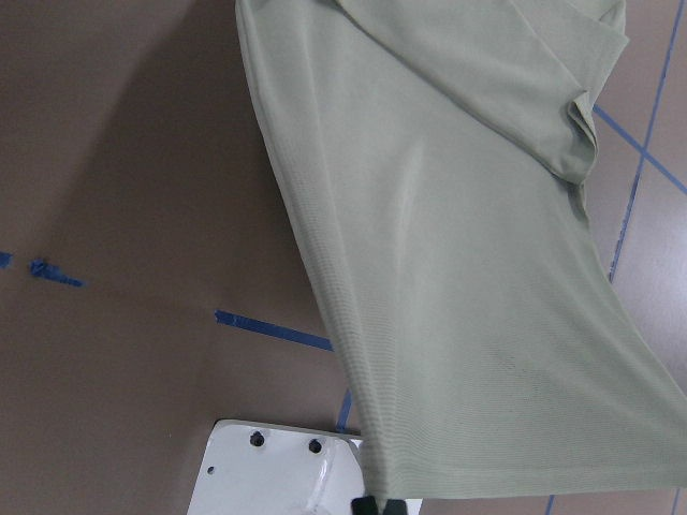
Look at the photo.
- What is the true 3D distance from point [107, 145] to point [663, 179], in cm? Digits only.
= 79.7
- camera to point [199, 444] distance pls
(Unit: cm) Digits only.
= 39.9
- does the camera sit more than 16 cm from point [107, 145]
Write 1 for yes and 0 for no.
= 1
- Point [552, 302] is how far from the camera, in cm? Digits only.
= 51.1
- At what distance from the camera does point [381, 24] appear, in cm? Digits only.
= 42.4
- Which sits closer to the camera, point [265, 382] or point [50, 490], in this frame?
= point [50, 490]
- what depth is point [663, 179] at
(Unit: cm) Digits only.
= 78.1
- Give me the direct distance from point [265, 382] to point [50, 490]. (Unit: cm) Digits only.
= 16.9
